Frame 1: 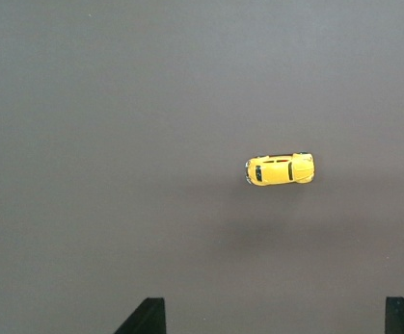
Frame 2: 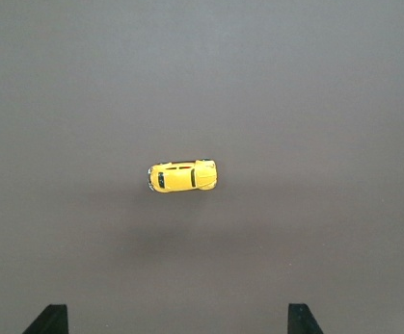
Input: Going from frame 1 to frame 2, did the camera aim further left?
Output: No
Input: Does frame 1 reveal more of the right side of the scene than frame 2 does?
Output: No
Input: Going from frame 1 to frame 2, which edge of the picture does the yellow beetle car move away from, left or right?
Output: Right
